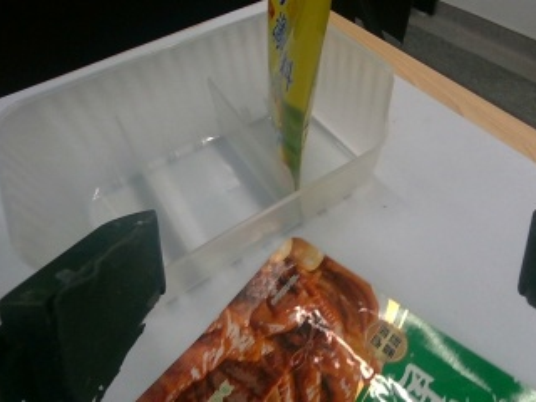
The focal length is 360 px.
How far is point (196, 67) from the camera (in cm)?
28.5
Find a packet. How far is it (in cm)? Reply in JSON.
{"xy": [310, 339], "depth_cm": 21.5}
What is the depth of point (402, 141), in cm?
32.6
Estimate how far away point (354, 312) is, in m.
0.23
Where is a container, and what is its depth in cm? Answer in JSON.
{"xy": [148, 136], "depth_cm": 29.7}
